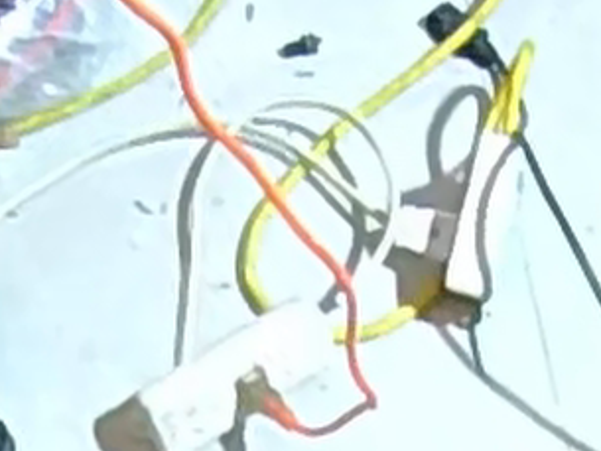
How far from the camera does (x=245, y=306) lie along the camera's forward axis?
97.1cm

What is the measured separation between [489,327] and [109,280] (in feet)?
0.769

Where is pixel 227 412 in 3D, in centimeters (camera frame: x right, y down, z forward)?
(-4.1, 10.6, 89.8)

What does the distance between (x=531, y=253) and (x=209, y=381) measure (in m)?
0.211

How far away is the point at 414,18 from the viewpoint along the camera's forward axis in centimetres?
107.6

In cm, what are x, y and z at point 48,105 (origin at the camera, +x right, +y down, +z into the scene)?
(-16.6, -7.9, 103.4)

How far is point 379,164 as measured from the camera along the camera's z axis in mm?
1012

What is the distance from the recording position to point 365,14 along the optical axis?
1078 mm

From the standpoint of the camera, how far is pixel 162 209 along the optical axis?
1004 mm

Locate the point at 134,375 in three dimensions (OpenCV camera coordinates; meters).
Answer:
(-0.098, 0.088, 0.938)

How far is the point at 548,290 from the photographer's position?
0.946 m

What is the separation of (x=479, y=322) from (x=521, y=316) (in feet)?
0.082

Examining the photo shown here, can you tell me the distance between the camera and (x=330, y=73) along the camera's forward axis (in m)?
1.055

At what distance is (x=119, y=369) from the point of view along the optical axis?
938 millimetres

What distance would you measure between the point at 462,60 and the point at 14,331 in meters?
0.350

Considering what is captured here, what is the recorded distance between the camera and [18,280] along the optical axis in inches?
37.66
